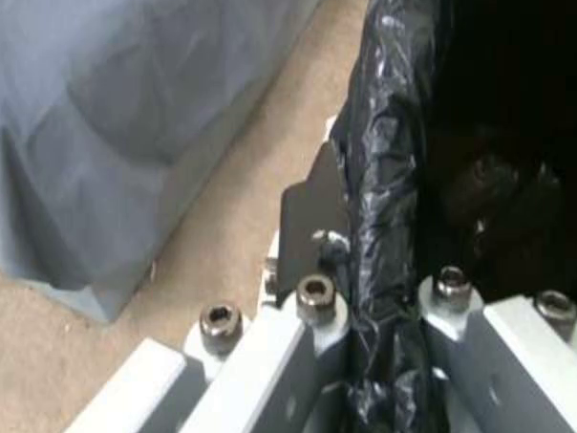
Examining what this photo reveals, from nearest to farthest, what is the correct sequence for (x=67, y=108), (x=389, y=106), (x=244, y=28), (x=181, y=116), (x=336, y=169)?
(x=389, y=106) → (x=336, y=169) → (x=67, y=108) → (x=181, y=116) → (x=244, y=28)

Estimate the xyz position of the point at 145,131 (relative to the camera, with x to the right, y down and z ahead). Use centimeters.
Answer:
(-15.2, -6.8, 50.8)

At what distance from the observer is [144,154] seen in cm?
50.8

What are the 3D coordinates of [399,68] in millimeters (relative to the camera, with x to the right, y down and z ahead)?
(26, -26, 111)

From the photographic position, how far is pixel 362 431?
0.099 meters

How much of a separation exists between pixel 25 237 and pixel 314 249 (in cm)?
40.6

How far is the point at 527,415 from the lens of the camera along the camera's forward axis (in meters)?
0.083

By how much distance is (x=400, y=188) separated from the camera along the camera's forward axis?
0.107m

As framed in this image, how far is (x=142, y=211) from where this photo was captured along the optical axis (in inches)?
19.31

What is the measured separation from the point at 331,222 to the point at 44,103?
0.373 m

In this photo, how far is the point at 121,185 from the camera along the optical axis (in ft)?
1.540

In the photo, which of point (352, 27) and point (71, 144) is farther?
point (352, 27)

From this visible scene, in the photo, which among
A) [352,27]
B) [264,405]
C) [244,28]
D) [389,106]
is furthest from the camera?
[352,27]

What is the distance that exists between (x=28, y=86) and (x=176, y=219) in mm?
283

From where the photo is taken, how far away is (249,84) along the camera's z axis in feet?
2.215

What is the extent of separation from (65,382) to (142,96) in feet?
0.901

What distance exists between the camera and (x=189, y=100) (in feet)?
1.873

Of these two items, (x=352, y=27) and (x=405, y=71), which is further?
(x=352, y=27)

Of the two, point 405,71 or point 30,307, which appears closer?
point 405,71

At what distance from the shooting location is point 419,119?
0.112 metres

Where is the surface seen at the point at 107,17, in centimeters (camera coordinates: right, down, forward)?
(-17.8, -14.7, 46.5)

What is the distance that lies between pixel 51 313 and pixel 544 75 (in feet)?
2.037
